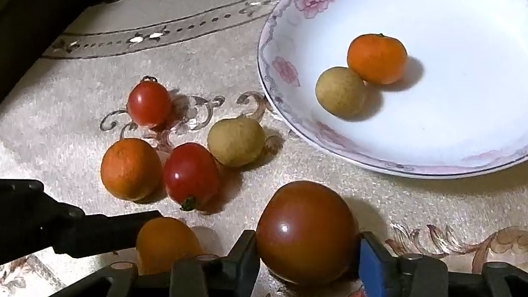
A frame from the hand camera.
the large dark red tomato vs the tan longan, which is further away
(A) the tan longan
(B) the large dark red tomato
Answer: A
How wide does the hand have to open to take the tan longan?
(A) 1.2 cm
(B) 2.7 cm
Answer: B
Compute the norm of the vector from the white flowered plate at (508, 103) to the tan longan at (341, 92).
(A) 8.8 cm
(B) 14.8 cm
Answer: A
